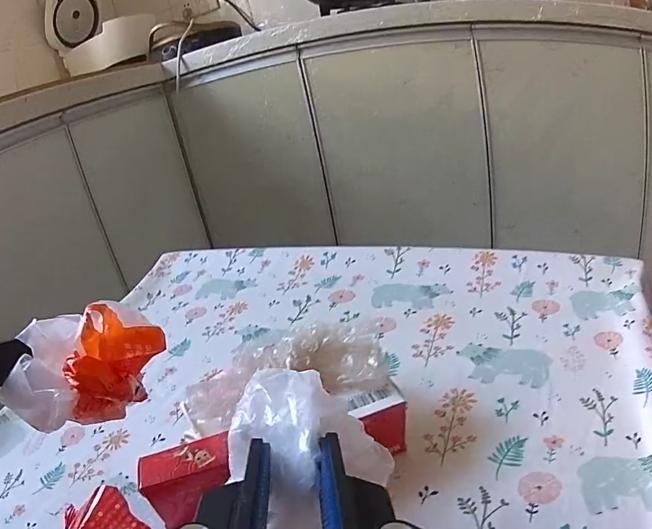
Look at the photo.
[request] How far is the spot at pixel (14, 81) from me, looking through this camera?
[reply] Around 1.149 m.
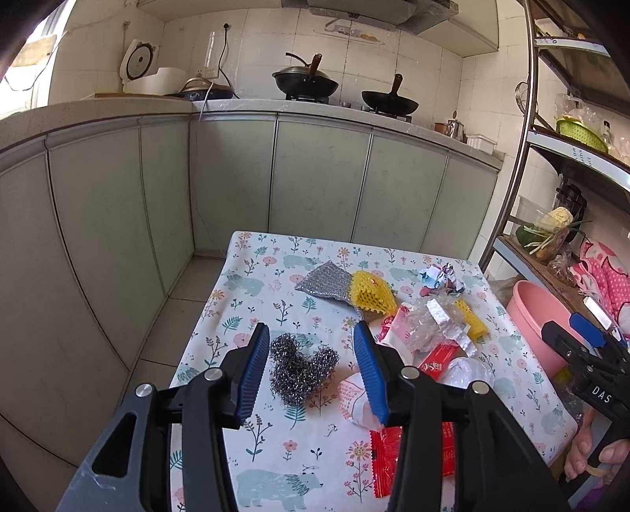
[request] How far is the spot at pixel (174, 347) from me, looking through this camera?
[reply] Around 0.730 m.
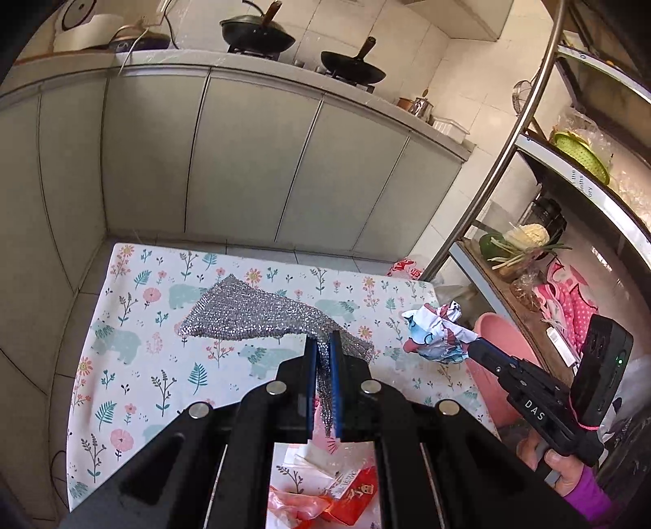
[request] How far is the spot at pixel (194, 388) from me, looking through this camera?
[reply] Around 0.196 m.
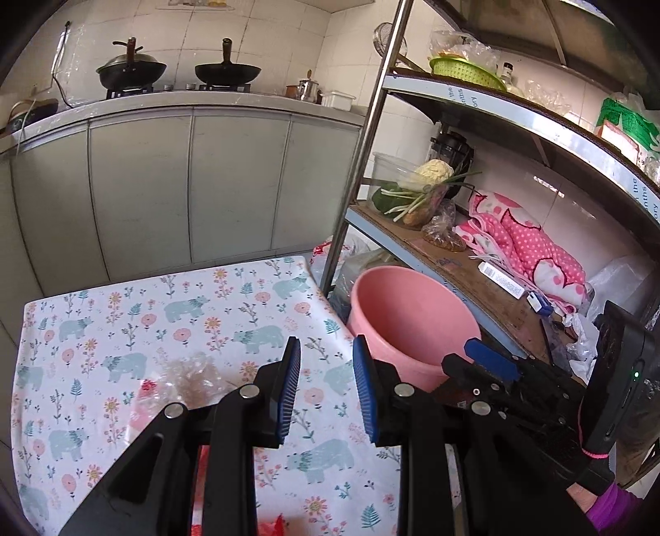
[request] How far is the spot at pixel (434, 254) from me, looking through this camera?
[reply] Around 0.548 m.
